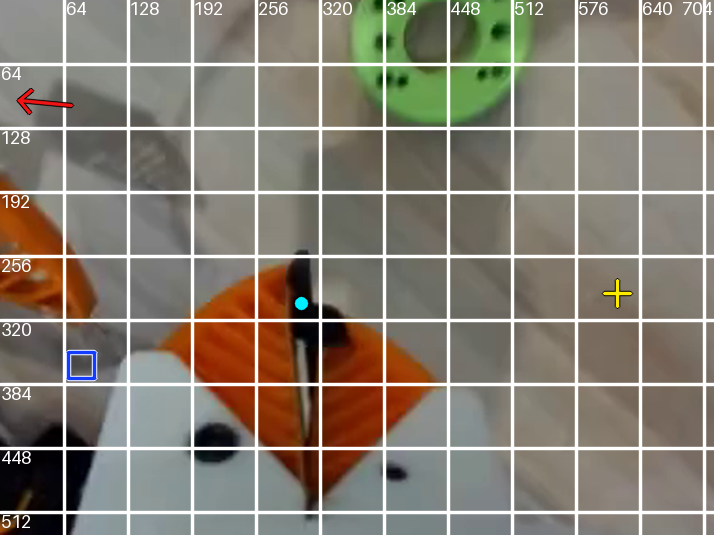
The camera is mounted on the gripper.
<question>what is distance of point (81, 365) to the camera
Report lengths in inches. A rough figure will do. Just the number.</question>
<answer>17</answer>
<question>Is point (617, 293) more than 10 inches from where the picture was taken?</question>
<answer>Yes</answer>
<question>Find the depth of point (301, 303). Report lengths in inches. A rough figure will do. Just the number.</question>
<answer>7</answer>
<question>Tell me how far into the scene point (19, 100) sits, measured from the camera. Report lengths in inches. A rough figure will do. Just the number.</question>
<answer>15</answer>
